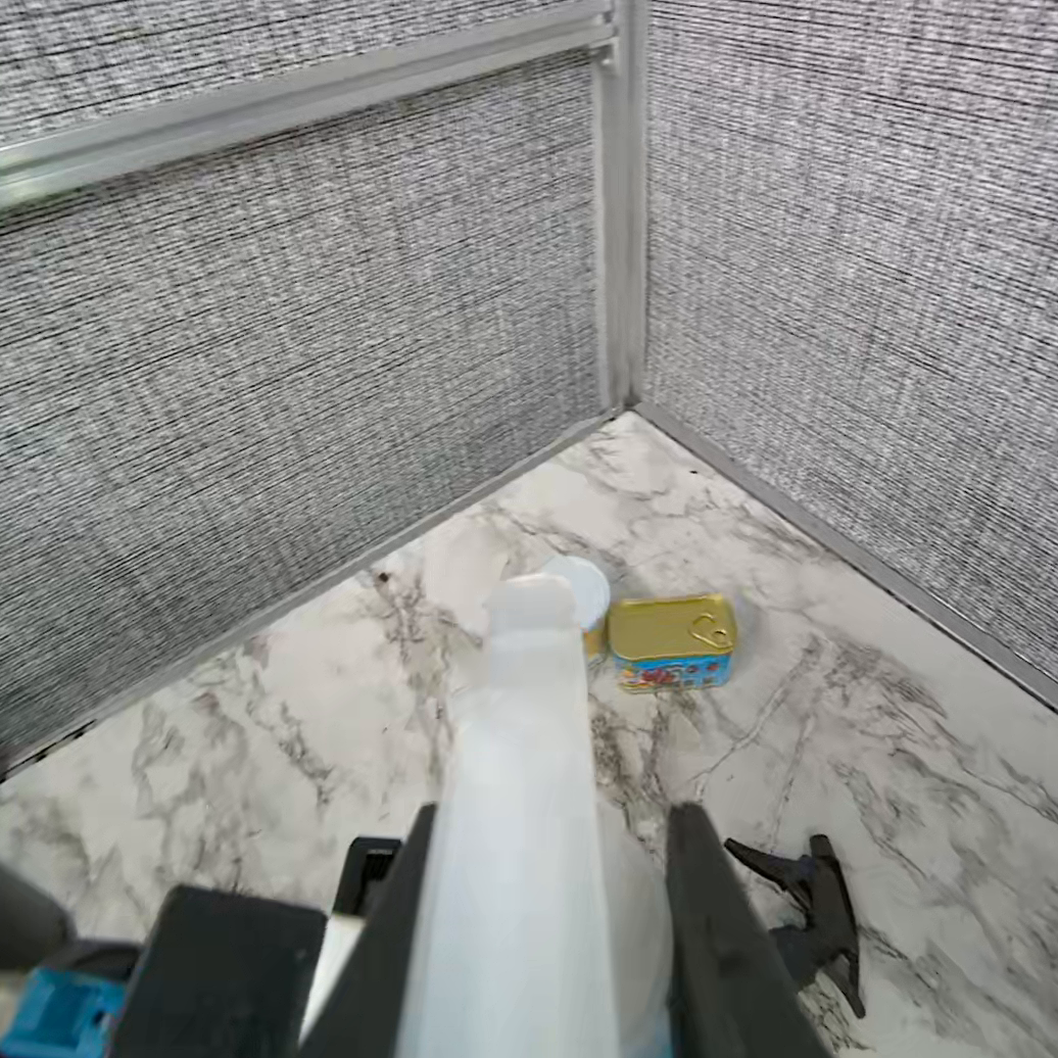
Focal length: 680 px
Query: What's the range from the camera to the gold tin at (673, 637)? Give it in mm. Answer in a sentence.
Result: The gold tin at (673, 637) is at a depth of 542 mm.
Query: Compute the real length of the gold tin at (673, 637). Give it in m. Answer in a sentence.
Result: The span of the gold tin at (673, 637) along its longest direction is 0.100 m.
